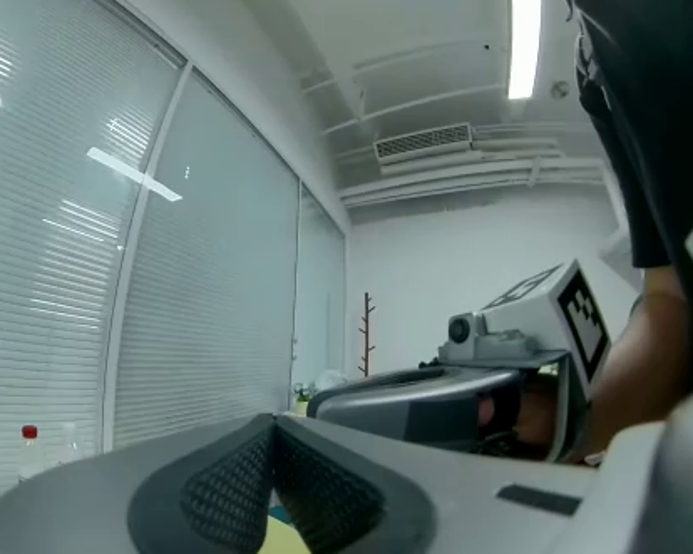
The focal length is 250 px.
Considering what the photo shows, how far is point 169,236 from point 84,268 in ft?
1.09

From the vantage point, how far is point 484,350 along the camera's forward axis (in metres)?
0.15

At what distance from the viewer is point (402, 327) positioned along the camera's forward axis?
2578 millimetres

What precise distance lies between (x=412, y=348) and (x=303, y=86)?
2.82 metres

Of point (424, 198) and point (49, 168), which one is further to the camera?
point (424, 198)

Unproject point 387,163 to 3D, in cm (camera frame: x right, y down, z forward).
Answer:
(44.8, -114.2, 253.1)

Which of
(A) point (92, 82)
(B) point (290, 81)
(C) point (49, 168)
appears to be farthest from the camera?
(B) point (290, 81)

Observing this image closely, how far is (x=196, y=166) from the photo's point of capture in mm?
900

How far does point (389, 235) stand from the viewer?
2.93m

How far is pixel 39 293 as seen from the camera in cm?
32.3

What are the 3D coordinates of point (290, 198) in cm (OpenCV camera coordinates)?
(-37.1, -55.5, 169.7)

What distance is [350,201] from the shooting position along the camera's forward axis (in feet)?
9.46

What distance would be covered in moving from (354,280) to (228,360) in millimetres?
1970

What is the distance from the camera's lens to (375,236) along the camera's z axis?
2.96 m

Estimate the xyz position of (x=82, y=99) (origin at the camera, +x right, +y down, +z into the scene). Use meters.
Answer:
(-0.759, -0.595, 0.415)

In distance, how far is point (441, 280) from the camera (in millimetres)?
2644

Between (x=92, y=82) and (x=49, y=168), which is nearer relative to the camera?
(x=49, y=168)

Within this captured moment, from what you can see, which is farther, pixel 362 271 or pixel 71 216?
pixel 362 271

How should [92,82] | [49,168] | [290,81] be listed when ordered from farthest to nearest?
1. [290,81]
2. [92,82]
3. [49,168]

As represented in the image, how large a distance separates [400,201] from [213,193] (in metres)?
2.44

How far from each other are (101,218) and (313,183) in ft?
5.94

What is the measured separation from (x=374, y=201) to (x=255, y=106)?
173.8 cm

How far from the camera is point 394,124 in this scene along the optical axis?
266.0 cm
